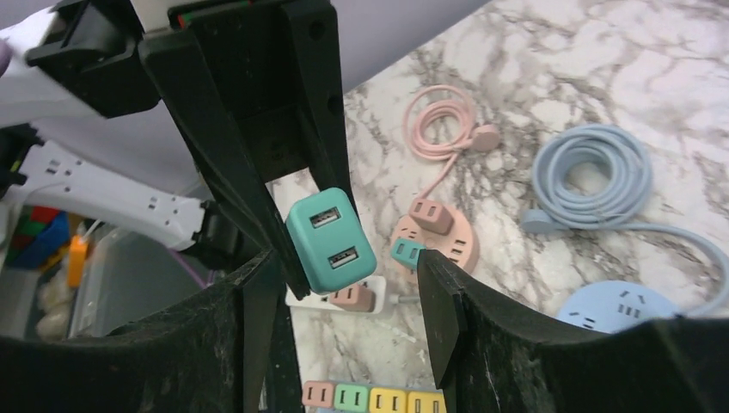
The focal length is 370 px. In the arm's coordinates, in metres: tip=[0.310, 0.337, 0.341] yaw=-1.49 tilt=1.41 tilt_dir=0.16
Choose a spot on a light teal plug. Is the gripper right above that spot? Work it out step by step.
Light teal plug: at (335, 251)
Where the gripper would land: (353, 256)
Offset right in the image ≈ -0.006 m
Offset up in the image ≈ 0.002 m
Image right, in the arm's axes = (cos(yaw), sin(yaw)) = (cos(-1.49), sin(-1.49)) = (0.081, -0.997)
Image up, in the arm's axes = (-sin(yaw), cos(yaw)) = (0.997, 0.081)
Move = offset right × image right + offset up × image up = -0.006 × (0.081, -0.997) + 0.002 × (0.997, 0.081) = (0.002, 0.006) m
Goal = tip + move = (0.310, 0.337) + (0.002, 0.006) = (0.312, 0.343) m
Distance to move = √(0.002² + 0.006²) = 0.006 m
Lined up (within 0.02 m)? 0.006 < 0.02, so yes
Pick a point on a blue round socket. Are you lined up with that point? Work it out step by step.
Blue round socket: at (609, 305)
Where the gripper would land: (353, 256)
Offset right in the image ≈ 0.117 m
Offset up in the image ≈ 0.032 m, ignoring height (the point only appears below the landing spot because of the viewpoint)
Image right, in the arm's axes = (cos(yaw), sin(yaw)) = (cos(-1.49), sin(-1.49)) = (0.081, -0.997)
Image up, in the arm's axes = (-sin(yaw), cos(yaw)) = (0.997, 0.081)
Move = offset right × image right + offset up × image up = 0.117 × (0.081, -0.997) + 0.032 × (0.997, 0.081) = (0.041, -0.114) m
Goal = tip + move = (0.310, 0.337) + (0.041, -0.114) = (0.351, 0.223) m
Distance to move = √(0.041² + (-0.114)²) = 0.121 m
Lined up (within 0.02 m)? 0.121 ≥ 0.02, so no
